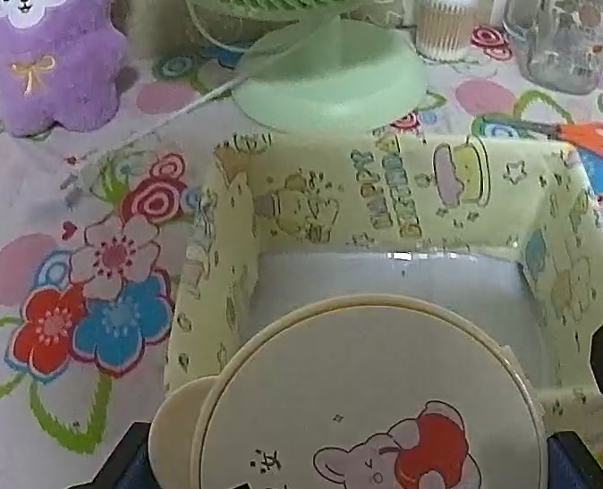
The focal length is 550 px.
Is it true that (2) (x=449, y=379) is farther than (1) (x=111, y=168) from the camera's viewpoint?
No

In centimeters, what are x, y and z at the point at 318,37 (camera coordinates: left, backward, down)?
(-1.1, -43.5, -17.3)

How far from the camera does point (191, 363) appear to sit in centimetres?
21.2

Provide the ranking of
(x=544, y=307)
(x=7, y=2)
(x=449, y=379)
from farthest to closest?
(x=7, y=2)
(x=544, y=307)
(x=449, y=379)

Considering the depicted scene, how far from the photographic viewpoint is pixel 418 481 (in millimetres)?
99

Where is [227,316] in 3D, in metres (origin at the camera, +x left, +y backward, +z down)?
(0.036, -0.263, 0.035)

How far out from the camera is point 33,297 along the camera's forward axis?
0.355 meters

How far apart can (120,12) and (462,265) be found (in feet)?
1.367

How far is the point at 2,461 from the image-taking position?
0.911ft

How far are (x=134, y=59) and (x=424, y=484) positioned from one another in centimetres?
54.6

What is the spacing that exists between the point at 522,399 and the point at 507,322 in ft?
0.709

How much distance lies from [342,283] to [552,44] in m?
0.306

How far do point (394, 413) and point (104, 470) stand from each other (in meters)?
0.058

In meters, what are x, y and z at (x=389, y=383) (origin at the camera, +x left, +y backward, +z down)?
(-0.017, -0.106, 0.028)

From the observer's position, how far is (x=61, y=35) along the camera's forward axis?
408mm

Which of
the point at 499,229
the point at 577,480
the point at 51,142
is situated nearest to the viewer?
the point at 577,480

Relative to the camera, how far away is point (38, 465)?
0.909ft

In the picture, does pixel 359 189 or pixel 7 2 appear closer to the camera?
pixel 359 189

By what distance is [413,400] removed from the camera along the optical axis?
0.105 m

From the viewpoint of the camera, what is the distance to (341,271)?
33.7 centimetres

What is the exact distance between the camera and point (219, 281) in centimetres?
25.6

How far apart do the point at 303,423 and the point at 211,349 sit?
0.449 ft

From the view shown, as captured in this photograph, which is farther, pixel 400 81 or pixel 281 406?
pixel 400 81
